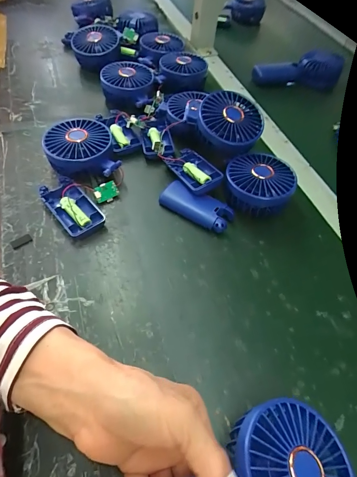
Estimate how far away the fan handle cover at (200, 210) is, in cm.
38.3
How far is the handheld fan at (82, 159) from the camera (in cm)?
39.0
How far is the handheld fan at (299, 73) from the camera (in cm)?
63.0
